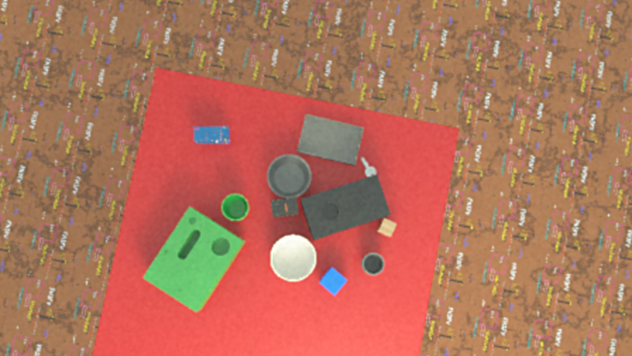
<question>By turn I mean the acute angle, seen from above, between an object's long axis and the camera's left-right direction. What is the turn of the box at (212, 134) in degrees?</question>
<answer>about 1°</answer>
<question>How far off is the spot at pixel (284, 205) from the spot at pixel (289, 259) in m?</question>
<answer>about 0.141 m</answer>
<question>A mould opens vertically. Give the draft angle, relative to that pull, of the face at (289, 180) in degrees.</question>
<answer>about 90°</answer>
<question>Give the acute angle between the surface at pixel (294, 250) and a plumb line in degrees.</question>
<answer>about 90°</answer>
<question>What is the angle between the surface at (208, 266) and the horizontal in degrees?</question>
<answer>about 0°</answer>
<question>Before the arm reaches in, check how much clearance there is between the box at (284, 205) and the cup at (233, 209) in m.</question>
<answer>about 0.047 m</answer>
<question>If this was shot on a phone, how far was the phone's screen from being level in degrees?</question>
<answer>about 8°</answer>
